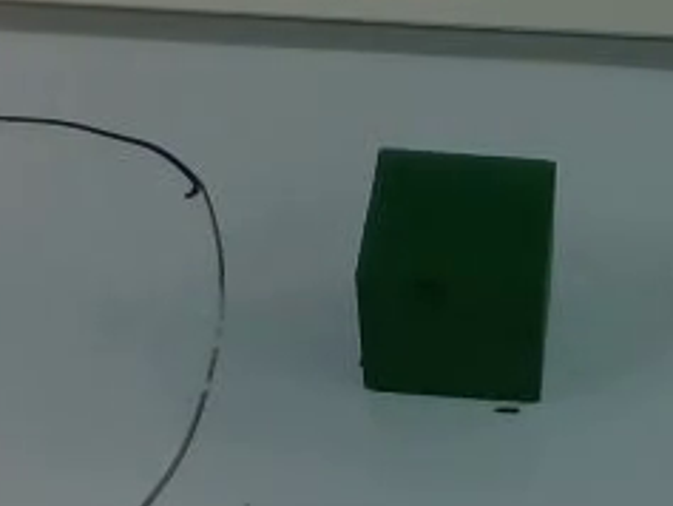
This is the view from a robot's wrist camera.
width of the green cube, in millimeters? -> approximately 51 mm
Report the depth value at the green cube. Measure in millimeters. -> approximately 453 mm
